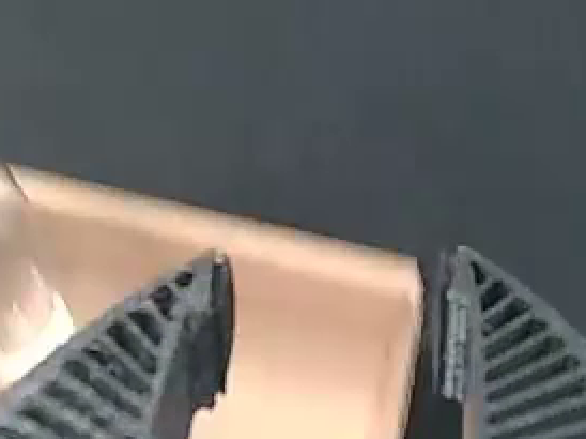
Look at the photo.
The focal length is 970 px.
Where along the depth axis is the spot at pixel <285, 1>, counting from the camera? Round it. Depth: 38 centimeters.
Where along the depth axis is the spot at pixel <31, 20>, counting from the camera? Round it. Depth: 37 centimeters.
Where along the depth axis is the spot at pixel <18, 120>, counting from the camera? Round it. Depth: 36 centimeters.
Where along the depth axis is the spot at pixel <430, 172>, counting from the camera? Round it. Depth: 35 centimeters.
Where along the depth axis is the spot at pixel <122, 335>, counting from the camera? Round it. Depth: 12 centimeters.
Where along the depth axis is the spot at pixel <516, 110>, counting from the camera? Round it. Depth: 35 centimeters.
